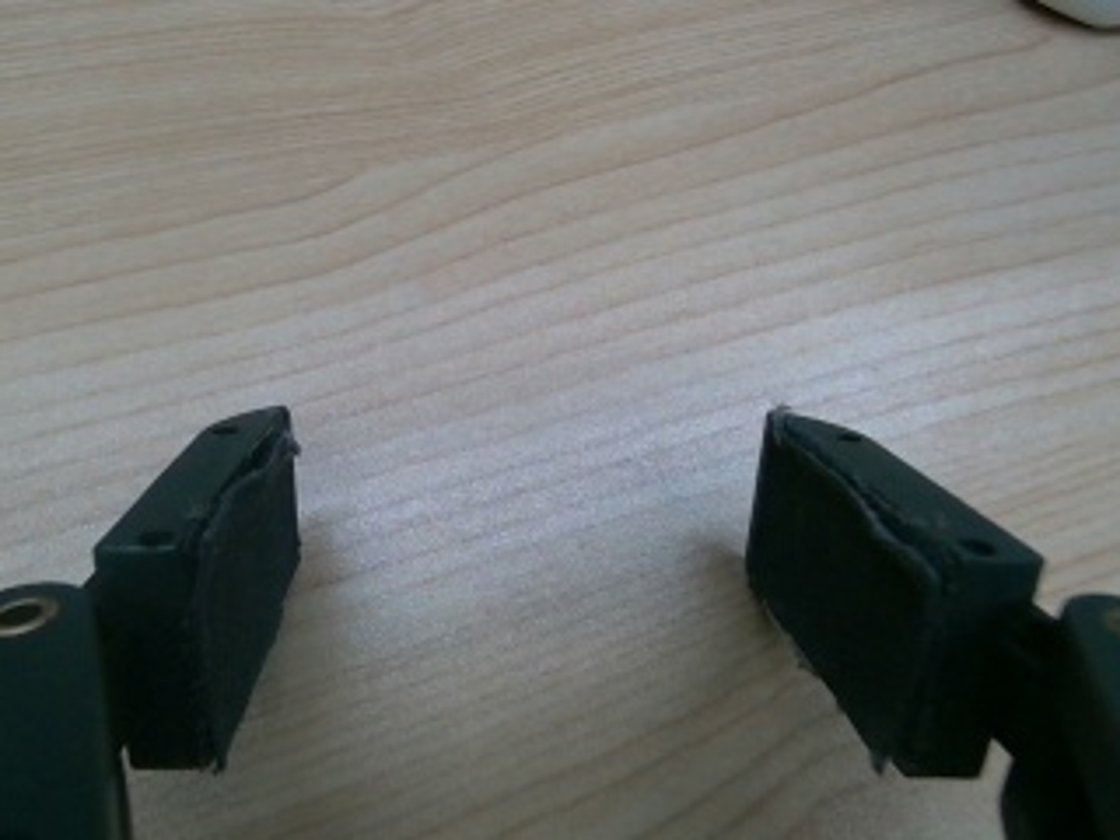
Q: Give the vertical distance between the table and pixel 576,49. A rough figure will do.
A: approximately 0 cm
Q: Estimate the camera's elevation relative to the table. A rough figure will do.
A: approximately 11 cm
